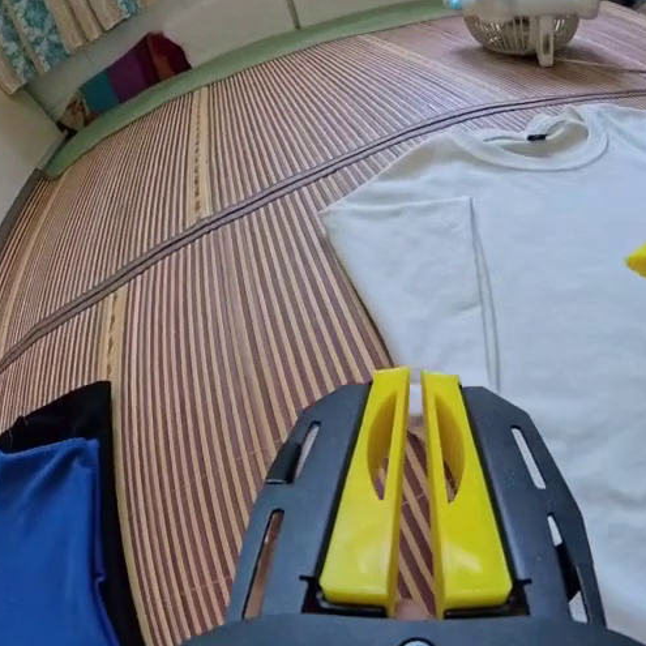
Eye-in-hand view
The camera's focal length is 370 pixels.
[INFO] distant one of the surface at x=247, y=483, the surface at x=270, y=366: The surface at x=270, y=366.
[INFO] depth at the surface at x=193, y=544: 13.5 in.
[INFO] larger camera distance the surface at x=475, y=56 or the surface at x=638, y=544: The surface at x=475, y=56.
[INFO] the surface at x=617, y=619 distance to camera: 6.6 in.
